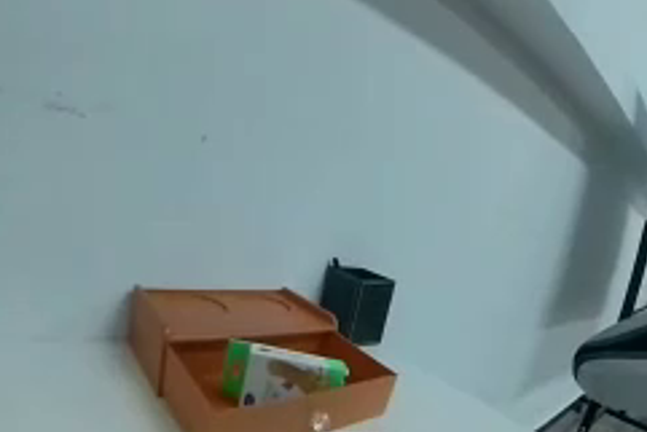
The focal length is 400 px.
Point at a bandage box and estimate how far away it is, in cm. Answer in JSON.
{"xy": [283, 368], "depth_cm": 54.1}
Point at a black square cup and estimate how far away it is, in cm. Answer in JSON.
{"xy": [358, 304], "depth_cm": 85.6}
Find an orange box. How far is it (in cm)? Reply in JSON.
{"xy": [191, 336], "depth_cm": 55.1}
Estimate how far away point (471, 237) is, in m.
1.28
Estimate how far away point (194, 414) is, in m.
0.45
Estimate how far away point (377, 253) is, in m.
1.02
